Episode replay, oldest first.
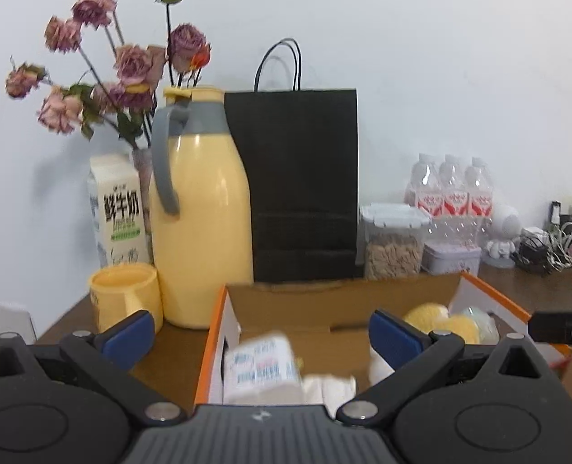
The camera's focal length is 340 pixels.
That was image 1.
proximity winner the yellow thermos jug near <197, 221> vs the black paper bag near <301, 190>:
the yellow thermos jug
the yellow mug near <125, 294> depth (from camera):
36.1 centimeters
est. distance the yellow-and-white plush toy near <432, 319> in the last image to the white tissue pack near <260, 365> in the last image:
17.9 centimeters
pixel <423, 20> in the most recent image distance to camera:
56.9 centimeters
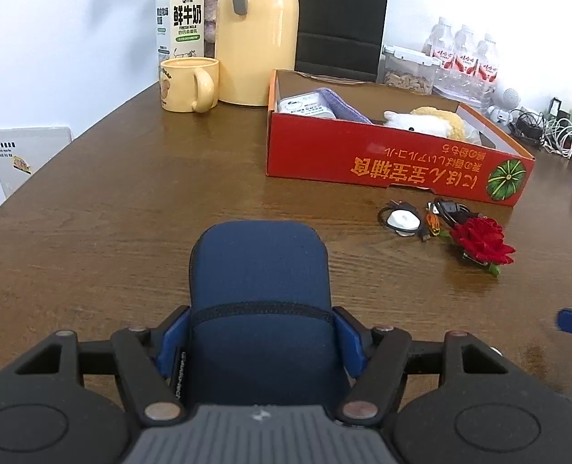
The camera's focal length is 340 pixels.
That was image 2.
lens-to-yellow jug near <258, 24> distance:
45.4 centimeters
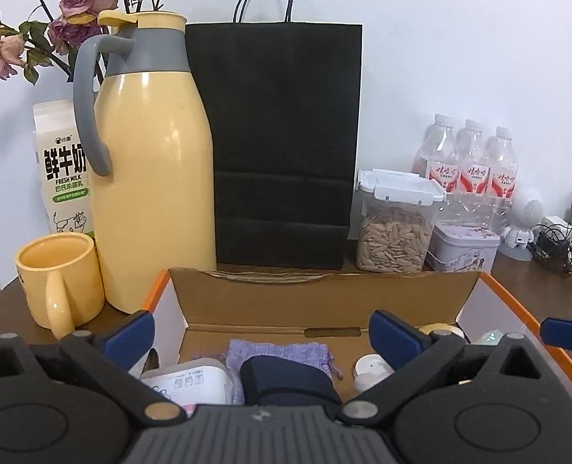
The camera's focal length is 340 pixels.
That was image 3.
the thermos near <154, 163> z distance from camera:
28.9 centimeters
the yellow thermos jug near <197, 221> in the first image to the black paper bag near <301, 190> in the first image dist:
20.2 centimeters
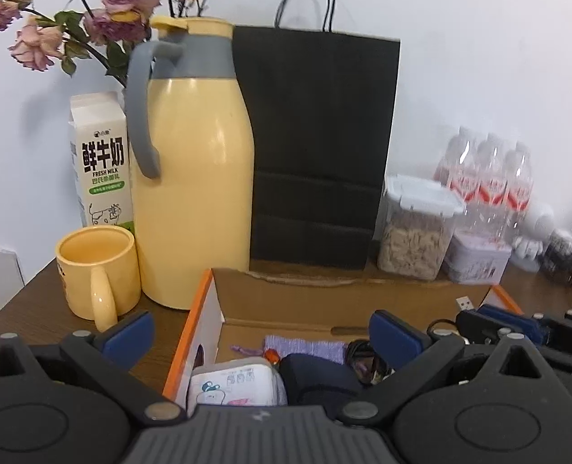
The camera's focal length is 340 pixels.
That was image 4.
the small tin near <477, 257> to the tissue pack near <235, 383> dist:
42.0 centimeters
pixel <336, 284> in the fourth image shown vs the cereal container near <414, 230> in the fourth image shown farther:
the cereal container near <414, 230> in the fourth image shown
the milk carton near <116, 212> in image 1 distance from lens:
47.6 centimeters
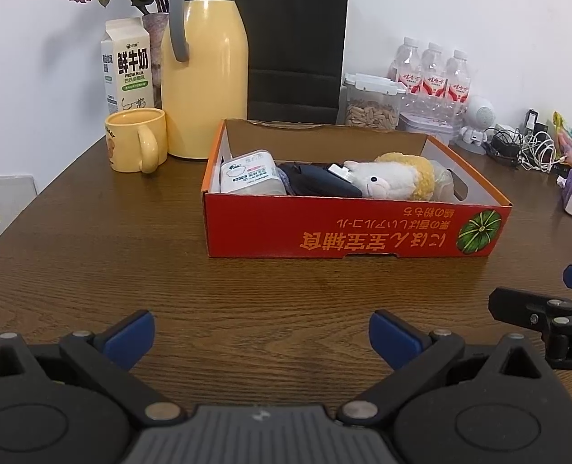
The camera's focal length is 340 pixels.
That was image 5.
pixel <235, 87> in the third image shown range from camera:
40.1 centimeters
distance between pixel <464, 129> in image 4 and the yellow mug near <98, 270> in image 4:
56.1 centimeters
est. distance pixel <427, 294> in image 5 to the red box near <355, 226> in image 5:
9.7 centimeters
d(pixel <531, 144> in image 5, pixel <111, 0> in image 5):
107.5 centimeters
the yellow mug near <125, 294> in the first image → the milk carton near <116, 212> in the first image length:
17.2 centimeters
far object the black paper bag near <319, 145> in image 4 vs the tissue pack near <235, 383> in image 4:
the black paper bag
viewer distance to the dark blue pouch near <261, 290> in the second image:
13.5 centimeters
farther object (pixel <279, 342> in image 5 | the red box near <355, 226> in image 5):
the red box near <355, 226> in image 5
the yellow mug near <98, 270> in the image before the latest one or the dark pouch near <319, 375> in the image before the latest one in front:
the dark pouch
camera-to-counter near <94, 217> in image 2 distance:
27.0 centimeters
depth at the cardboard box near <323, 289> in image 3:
31.6 centimeters
